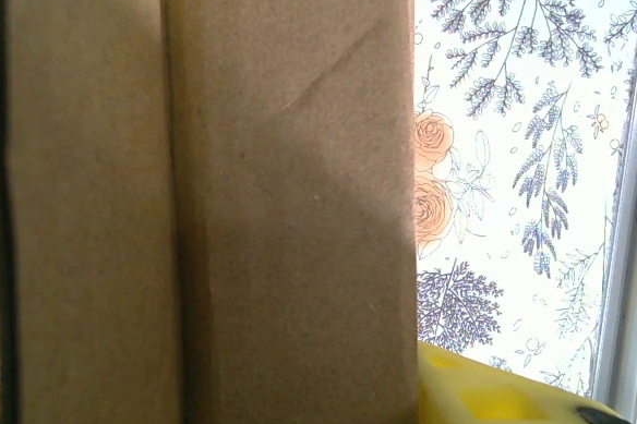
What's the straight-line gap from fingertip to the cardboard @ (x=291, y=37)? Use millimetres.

67

